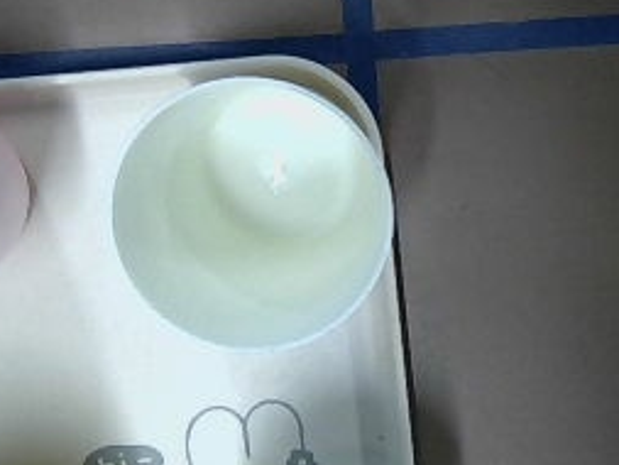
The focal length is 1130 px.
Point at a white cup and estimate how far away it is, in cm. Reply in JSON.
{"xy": [253, 197], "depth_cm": 35.8}
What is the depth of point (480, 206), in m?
0.366
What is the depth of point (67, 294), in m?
0.368
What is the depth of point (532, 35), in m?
0.354
